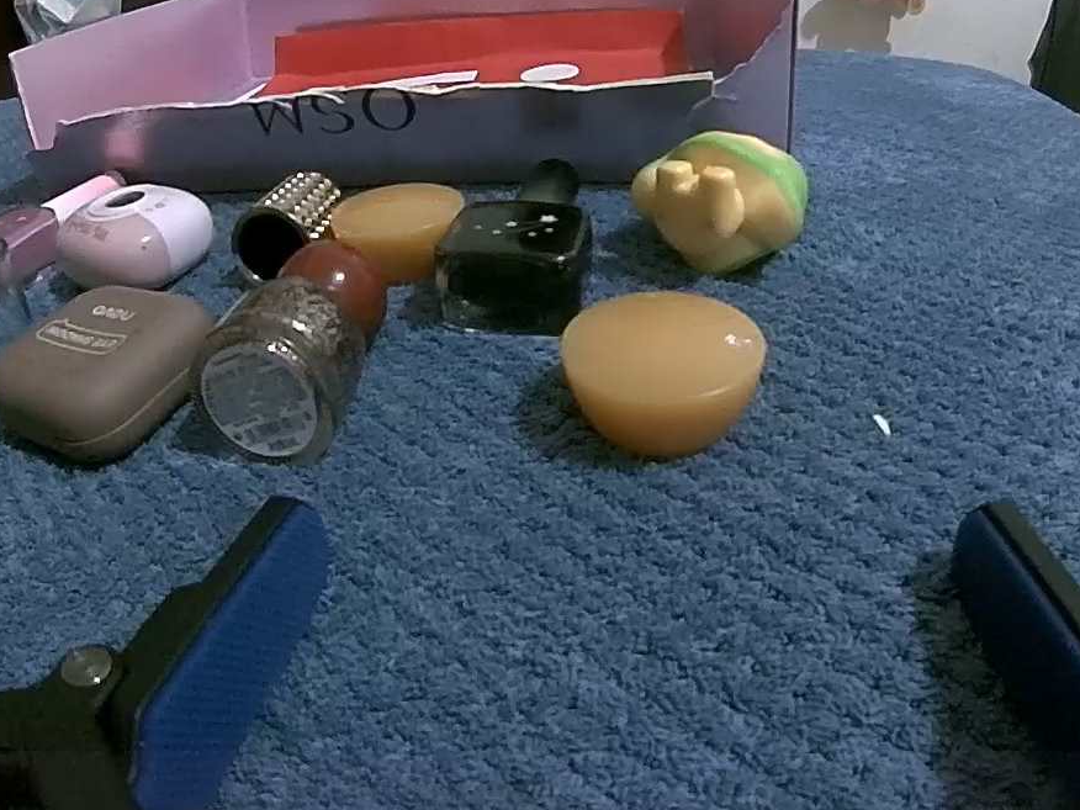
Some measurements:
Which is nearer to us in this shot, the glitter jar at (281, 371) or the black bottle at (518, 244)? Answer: The nearer one is the glitter jar.
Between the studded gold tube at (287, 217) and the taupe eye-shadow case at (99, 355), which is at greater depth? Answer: The studded gold tube is deeper.
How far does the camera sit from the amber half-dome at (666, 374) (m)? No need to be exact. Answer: The depth is 0.13 metres.
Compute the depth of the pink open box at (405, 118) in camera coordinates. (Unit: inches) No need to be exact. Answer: Somewhere near 9 inches.
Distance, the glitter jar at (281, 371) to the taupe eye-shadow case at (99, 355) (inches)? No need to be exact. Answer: Estimated: 2 inches.
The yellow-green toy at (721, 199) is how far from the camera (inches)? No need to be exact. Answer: I'd estimate 7 inches.
